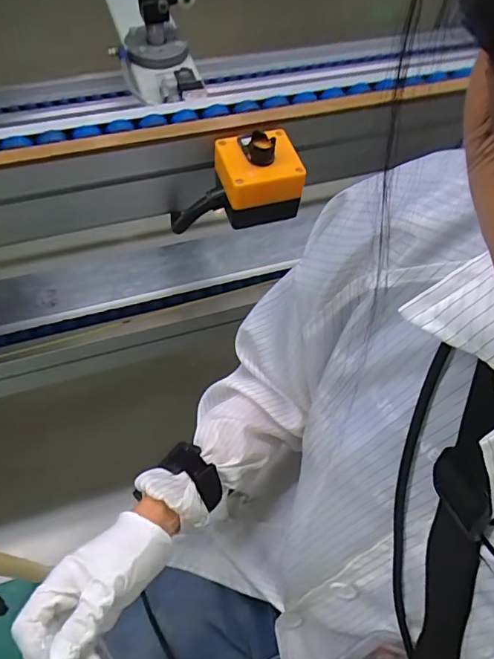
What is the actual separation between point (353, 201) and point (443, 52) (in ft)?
4.666

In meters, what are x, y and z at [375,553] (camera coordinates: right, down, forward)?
(0.085, 0.149, 0.316)

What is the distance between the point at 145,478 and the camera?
407 millimetres

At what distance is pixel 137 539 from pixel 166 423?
3.395 feet

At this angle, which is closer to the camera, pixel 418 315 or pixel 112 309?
pixel 418 315

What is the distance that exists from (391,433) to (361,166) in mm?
517

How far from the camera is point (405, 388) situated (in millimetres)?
264

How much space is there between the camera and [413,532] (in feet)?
0.923

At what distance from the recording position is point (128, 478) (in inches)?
54.94

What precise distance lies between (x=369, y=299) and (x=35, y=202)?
40.9 cm

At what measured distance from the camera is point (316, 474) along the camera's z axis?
33.2 cm

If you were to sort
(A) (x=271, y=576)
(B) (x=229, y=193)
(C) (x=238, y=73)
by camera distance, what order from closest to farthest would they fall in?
(A) (x=271, y=576) → (B) (x=229, y=193) → (C) (x=238, y=73)

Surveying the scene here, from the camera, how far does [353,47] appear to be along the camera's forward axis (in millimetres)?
1347

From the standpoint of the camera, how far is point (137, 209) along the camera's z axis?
1.904 ft

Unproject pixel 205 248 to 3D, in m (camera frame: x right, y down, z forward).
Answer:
(-0.081, -0.158, 0.931)

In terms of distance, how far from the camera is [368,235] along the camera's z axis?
10.48 inches

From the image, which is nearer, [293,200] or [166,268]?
[293,200]

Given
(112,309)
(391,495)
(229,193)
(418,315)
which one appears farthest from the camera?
(112,309)

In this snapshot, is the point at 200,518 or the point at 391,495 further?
the point at 200,518

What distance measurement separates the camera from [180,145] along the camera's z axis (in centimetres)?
51.9

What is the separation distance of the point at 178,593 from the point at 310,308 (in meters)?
0.379

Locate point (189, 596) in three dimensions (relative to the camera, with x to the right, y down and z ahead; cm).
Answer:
(-6.2, 28.8, 51.3)
